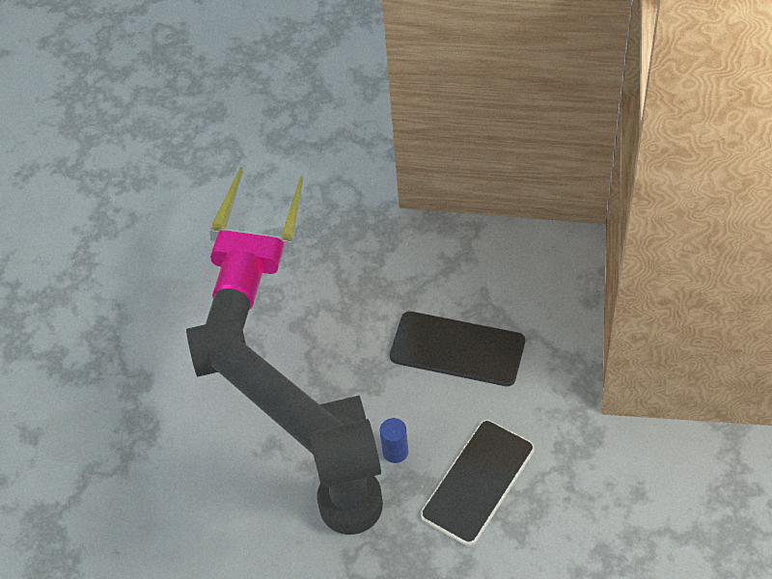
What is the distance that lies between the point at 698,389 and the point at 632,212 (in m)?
0.337

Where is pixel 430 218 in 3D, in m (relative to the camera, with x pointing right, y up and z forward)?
(0.059, 0.093, 1.827)

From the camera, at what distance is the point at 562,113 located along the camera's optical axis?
5.374ft

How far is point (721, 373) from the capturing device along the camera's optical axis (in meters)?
1.545

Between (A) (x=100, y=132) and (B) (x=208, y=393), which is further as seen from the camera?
(A) (x=100, y=132)

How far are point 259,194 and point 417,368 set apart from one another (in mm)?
349

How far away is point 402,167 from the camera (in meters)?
1.764

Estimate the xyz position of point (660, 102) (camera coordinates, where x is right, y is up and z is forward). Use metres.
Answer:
(0.236, 0.160, 1.194)

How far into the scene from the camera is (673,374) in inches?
61.32

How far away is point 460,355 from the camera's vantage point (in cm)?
169.6

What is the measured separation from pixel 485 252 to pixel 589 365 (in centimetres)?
21.0

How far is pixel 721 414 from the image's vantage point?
5.309ft

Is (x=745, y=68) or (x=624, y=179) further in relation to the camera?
(x=624, y=179)

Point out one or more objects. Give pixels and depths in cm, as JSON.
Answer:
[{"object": "phone", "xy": [457, 348], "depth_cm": 170.2}]

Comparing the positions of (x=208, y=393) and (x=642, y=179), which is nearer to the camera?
(x=642, y=179)

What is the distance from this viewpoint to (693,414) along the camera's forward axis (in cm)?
162.5

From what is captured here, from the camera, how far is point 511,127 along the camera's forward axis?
1672 millimetres

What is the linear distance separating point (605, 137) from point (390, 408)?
0.414 meters
